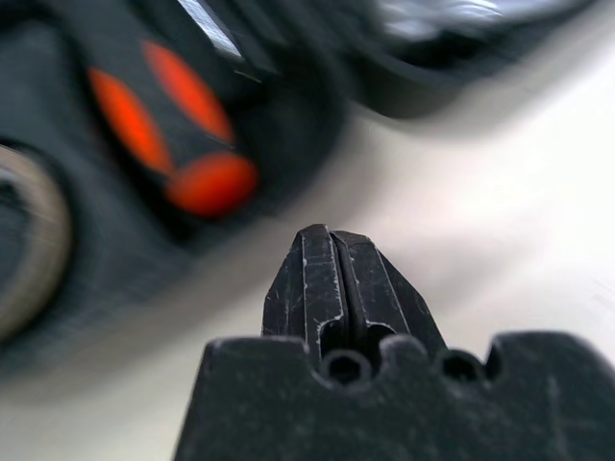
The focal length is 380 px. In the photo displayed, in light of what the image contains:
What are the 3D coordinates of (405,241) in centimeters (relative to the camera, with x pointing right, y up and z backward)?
(3.0, -0.4, -11.1)

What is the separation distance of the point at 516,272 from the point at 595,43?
0.301 feet

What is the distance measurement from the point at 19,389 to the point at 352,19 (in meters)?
0.142

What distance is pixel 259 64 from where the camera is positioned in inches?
4.61

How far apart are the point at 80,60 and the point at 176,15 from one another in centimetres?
3.2

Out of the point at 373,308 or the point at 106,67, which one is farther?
the point at 106,67

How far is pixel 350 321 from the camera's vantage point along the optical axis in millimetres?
69

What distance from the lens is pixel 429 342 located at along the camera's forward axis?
0.063 meters

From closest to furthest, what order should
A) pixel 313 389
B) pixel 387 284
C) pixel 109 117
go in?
pixel 313 389 → pixel 387 284 → pixel 109 117

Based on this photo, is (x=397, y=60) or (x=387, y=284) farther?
(x=397, y=60)

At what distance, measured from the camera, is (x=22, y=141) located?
0.332 feet

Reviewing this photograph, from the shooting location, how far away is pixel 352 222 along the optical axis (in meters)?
0.109

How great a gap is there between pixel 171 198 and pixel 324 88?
5.6cm

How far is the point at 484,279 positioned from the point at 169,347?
0.091 metres

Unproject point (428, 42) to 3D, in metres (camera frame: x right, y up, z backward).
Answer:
(0.040, 0.059, -0.120)

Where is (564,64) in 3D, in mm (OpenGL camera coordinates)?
(92, 58, -133)

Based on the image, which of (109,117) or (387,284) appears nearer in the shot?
(387,284)

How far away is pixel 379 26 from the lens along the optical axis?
0.395 ft

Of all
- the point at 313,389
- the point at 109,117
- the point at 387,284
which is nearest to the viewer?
the point at 313,389

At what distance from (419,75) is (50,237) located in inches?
4.40

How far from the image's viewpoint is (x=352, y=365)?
2.43 inches

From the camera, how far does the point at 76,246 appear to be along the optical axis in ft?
0.313

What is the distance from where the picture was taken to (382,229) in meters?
0.111
